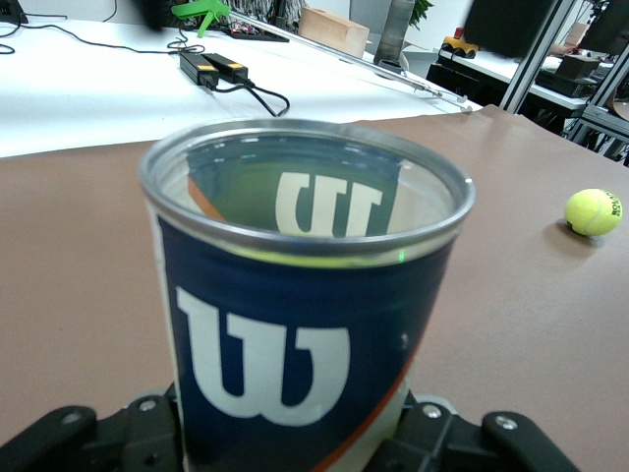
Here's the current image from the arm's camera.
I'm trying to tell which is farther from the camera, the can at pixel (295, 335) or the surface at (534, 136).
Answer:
The surface at (534, 136)
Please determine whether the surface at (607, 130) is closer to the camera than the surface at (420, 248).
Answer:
No
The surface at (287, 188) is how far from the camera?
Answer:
12.8 centimetres
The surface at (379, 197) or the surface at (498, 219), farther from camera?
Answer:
The surface at (498, 219)
